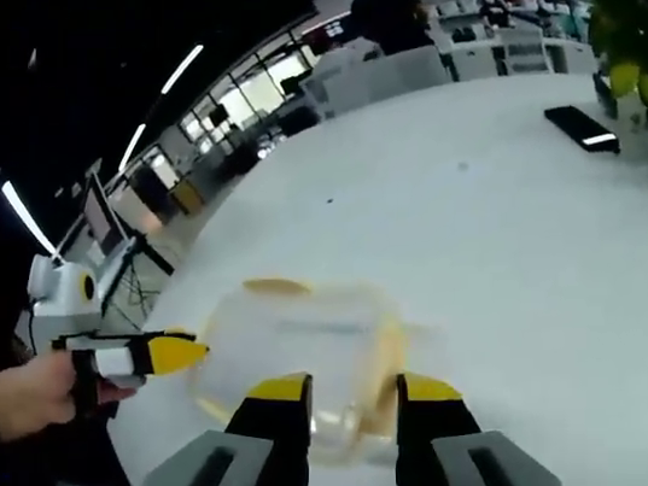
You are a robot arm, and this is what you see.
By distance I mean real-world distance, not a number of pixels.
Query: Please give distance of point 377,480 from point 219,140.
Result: 5.631m
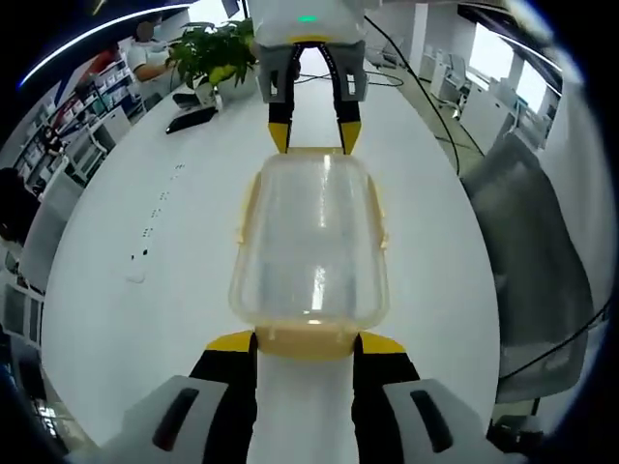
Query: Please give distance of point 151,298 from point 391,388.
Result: 0.317m
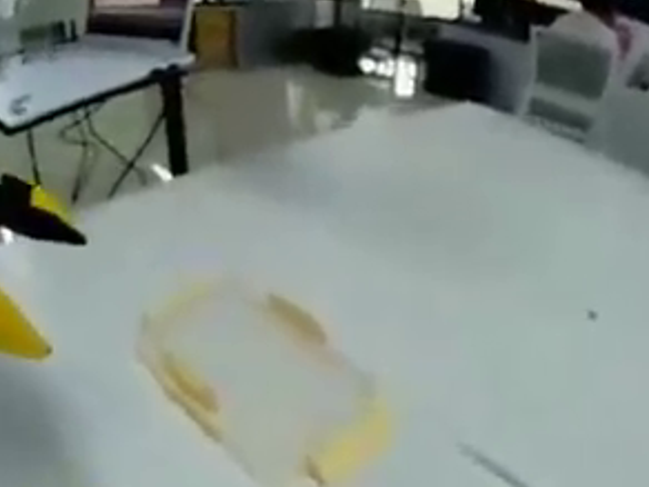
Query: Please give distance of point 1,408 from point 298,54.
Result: 5.402m
